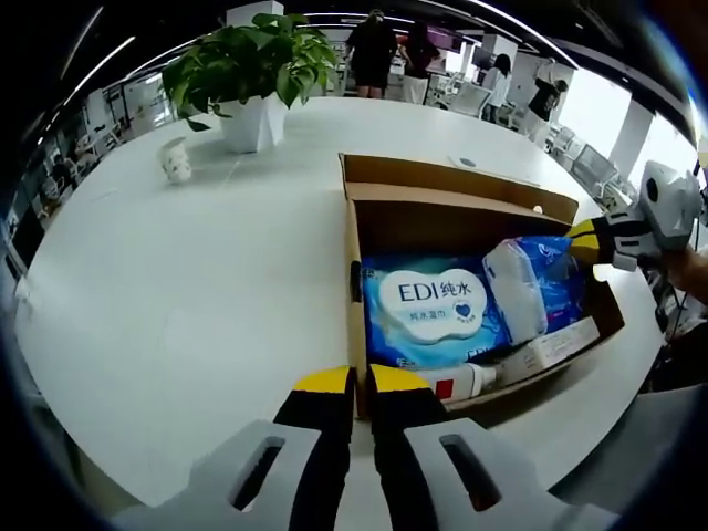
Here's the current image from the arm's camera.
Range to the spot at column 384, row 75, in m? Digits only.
2.070
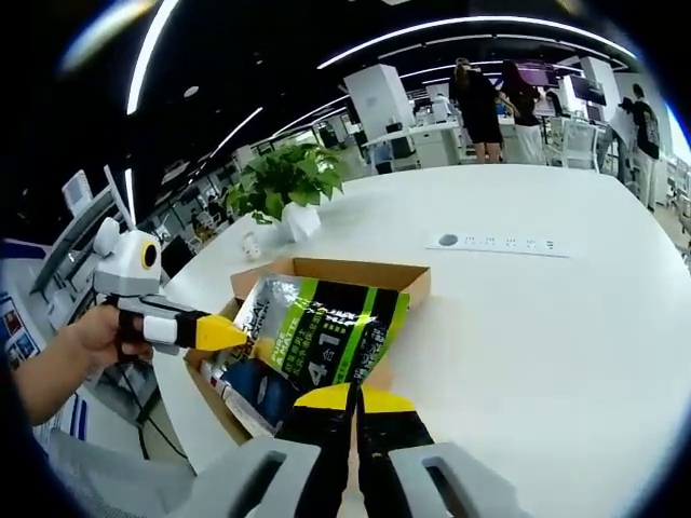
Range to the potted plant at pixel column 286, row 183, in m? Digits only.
0.570
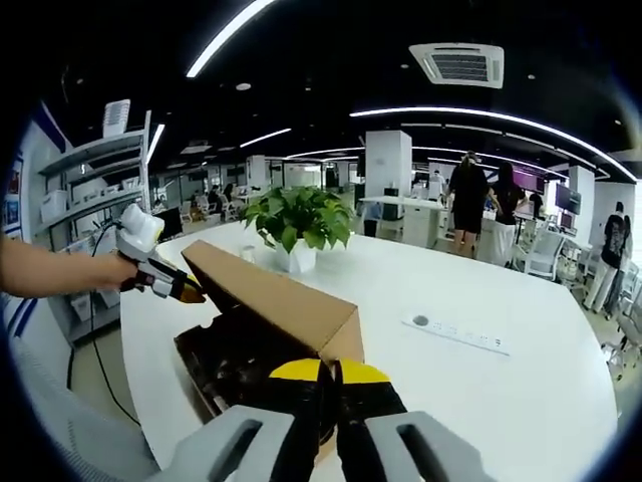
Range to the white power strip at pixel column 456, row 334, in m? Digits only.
0.410
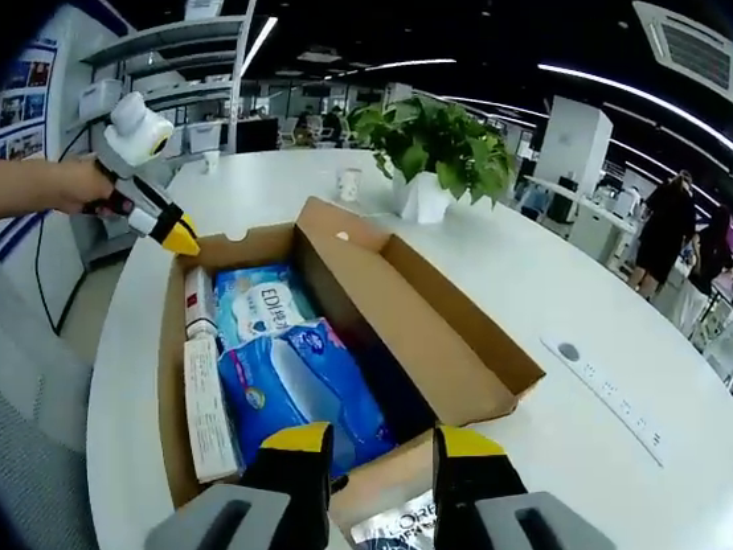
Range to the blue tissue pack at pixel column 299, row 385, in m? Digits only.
0.172
